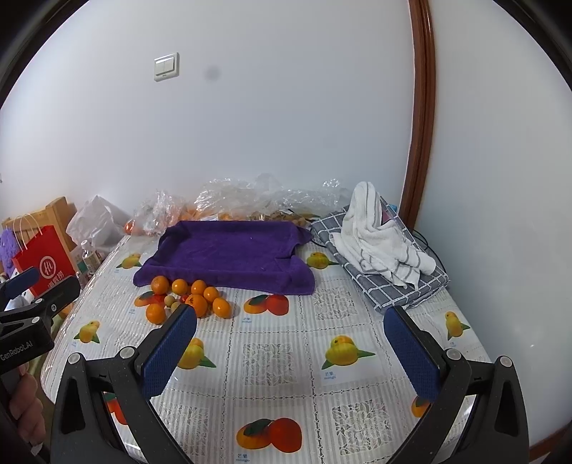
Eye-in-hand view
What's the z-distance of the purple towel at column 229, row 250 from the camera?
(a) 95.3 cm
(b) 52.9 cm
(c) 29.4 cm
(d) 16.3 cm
(b)
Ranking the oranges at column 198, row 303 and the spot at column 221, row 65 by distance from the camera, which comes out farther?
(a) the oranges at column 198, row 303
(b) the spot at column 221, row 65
(b)
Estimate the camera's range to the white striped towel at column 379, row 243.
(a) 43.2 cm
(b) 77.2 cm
(a)
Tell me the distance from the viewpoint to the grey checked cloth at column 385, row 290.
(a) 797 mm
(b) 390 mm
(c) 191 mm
(b)
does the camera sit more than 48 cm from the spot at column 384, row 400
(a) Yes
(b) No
(b)
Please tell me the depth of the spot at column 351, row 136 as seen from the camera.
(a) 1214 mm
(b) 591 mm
(b)
